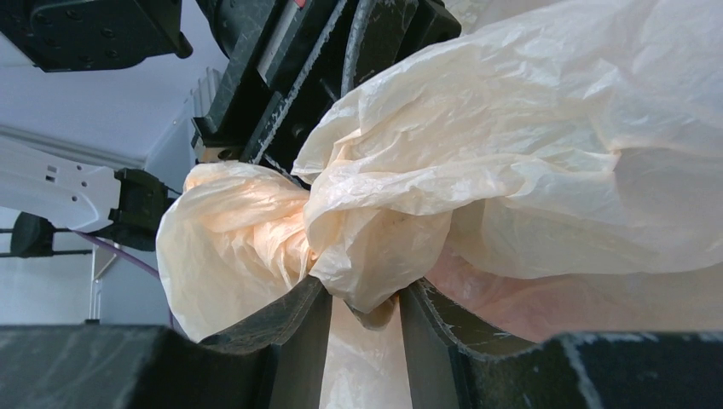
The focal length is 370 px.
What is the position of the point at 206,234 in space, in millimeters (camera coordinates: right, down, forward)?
(-60, 9, 137)

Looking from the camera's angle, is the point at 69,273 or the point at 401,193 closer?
the point at 401,193

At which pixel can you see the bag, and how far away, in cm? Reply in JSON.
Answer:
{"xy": [511, 170], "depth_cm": 9.3}

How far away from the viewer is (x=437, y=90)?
10.2cm

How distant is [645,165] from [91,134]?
84.4 centimetres

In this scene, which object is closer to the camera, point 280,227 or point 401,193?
point 401,193

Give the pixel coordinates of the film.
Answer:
(563, 298)

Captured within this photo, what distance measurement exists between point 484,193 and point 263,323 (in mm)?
62

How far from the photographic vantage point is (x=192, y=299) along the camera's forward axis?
0.13 m

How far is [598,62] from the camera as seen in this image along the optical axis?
89mm

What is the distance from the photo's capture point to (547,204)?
0.09 metres

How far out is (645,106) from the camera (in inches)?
3.38

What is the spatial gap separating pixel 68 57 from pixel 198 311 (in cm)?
14.8

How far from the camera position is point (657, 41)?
8.7 centimetres

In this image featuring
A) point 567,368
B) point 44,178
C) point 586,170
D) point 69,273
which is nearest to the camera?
point 567,368

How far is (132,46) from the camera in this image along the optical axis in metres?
0.17

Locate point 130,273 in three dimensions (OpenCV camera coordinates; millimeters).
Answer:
(-463, 123, 712)

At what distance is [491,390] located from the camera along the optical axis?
1.71 inches

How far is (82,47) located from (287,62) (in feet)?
0.40
